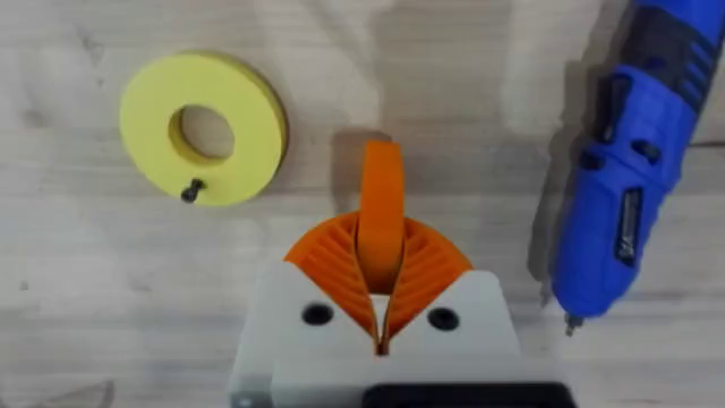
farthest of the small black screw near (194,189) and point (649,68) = The small black screw near (194,189).
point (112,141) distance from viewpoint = 0.249 m.
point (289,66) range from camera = 0.230 m.
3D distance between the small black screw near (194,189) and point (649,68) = 0.243 m.
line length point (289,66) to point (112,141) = 0.118 m.
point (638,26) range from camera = 0.198 m.
